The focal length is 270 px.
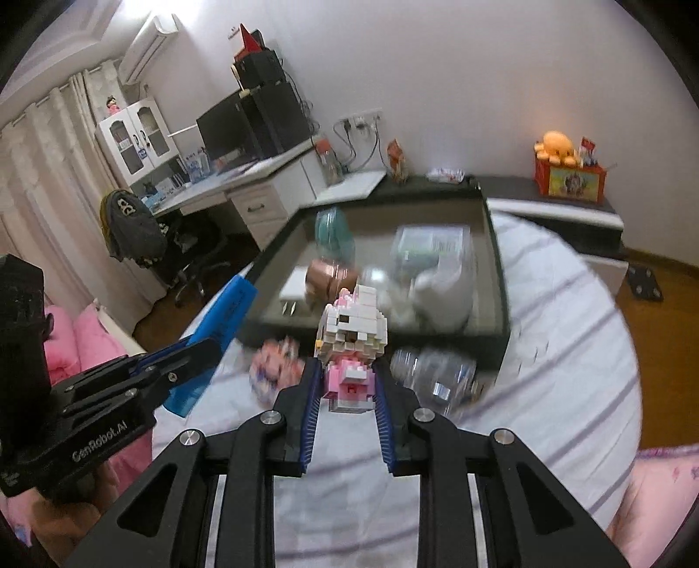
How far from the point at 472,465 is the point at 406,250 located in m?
0.25

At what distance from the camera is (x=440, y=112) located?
3.249 ft

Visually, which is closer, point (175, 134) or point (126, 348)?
point (126, 348)

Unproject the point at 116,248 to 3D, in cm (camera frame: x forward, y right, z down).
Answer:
(132.0, -154.9, -34.8)

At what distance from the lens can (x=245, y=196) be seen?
45.65 inches

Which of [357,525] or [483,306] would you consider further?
[483,306]

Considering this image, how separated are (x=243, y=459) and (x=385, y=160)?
149.3 centimetres

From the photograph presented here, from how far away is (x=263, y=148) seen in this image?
1.15 meters

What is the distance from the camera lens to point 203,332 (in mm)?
152

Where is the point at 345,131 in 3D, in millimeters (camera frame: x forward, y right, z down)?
(1251, 6, -904)

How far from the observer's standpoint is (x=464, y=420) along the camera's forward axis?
173 millimetres

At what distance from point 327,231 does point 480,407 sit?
0.26 m

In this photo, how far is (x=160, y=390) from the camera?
0.340ft

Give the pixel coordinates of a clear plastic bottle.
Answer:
[433,375]

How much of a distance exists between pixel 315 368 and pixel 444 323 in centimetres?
14.9

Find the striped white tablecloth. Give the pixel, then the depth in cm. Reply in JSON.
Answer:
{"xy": [569, 332], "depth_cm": 18.2}

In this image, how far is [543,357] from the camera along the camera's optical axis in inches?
7.04

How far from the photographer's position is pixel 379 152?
128.1cm

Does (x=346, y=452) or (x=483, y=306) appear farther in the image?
(x=483, y=306)
